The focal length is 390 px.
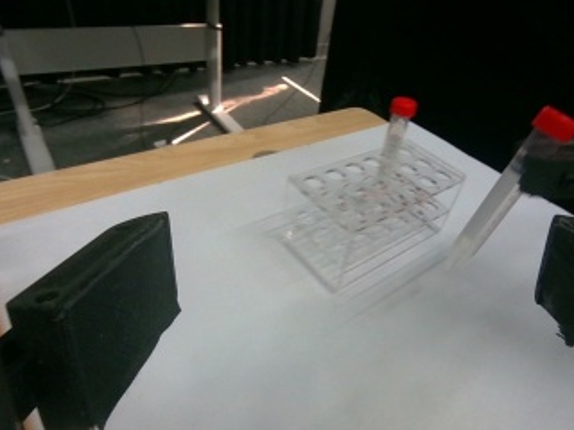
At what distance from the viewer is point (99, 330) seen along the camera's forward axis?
6.5 cm

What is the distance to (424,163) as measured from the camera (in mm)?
378

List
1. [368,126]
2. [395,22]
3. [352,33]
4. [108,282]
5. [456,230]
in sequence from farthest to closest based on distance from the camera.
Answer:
[352,33] > [395,22] > [368,126] > [456,230] > [108,282]

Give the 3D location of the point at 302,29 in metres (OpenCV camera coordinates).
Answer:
(0.100, -1.170, 2.452)

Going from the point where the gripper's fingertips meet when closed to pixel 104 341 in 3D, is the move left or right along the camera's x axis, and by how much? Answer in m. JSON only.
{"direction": "left", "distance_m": 0.049}

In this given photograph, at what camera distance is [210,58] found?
171.4 cm

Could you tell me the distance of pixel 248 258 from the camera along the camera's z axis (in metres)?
0.35

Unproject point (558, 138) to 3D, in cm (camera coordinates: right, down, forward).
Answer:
(14.2, -4.0, 19.2)

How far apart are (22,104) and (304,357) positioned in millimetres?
1593

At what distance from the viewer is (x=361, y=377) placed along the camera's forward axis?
271 mm

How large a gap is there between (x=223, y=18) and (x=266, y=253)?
2.13 meters

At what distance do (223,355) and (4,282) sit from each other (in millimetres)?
175

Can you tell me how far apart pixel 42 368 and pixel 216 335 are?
0.774ft

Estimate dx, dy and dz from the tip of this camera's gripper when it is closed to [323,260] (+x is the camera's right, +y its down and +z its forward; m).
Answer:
(0.015, 0.034, 0.241)

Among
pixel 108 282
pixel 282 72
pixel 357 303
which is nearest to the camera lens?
pixel 108 282

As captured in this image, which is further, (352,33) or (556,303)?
(352,33)

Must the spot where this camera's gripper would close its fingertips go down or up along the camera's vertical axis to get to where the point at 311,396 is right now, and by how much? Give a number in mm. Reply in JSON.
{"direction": "down", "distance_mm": 113}

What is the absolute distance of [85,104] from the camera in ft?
5.95

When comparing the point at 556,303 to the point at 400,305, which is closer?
the point at 556,303

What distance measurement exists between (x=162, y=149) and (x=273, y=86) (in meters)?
1.82

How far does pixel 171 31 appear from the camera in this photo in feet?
5.25

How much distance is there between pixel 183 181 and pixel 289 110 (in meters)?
1.67

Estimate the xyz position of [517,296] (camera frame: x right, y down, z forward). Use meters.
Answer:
(0.213, 0.076, 0.342)

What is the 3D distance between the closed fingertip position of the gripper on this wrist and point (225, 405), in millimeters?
187

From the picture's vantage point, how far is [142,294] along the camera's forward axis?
0.253 feet

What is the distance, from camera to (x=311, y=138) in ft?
1.89

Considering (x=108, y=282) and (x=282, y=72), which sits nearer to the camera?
(x=108, y=282)
